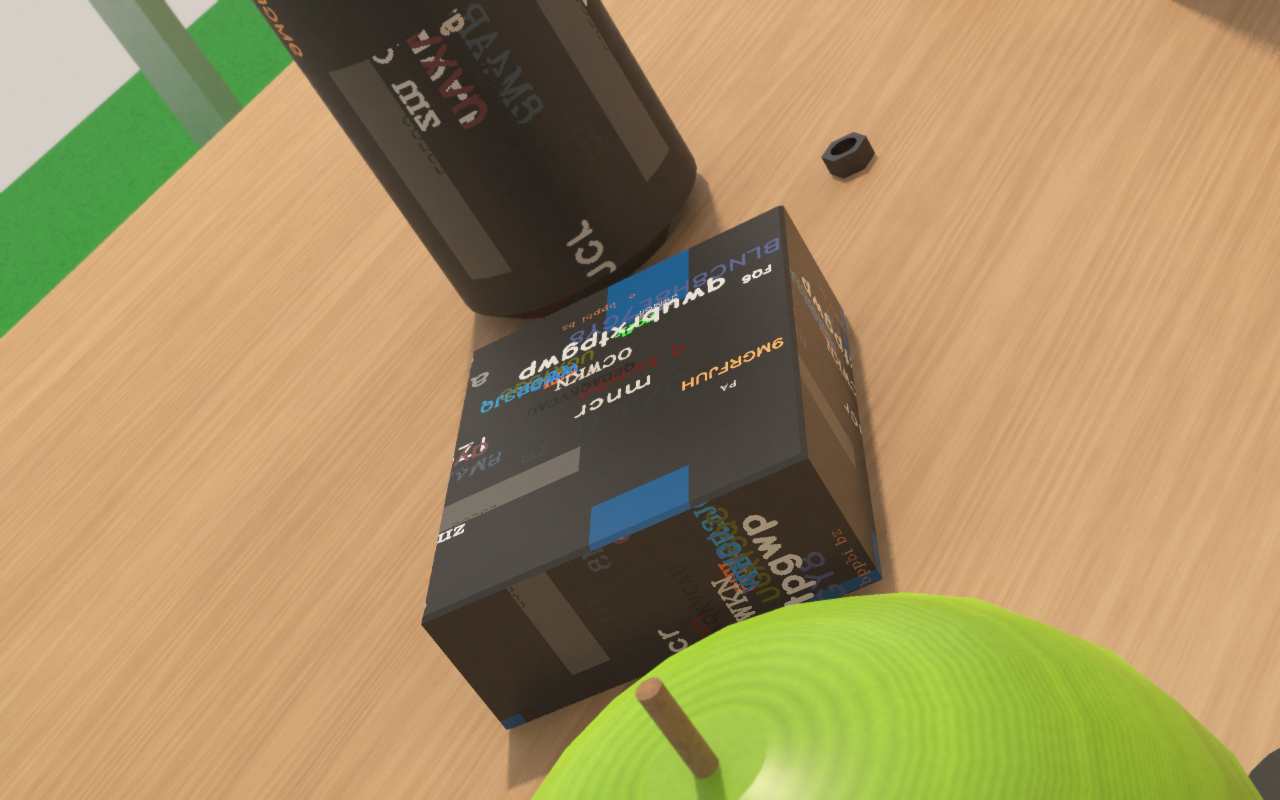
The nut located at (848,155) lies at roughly thirty-nine centimetres from the camera.
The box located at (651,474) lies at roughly twenty-eight centimetres from the camera.
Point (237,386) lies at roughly forty-eight centimetres from the camera.
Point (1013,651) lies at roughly fifteen centimetres from the camera.
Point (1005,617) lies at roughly sixteen centimetres from the camera.
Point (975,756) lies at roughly fourteen centimetres from the camera.
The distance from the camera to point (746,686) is sixteen centimetres.
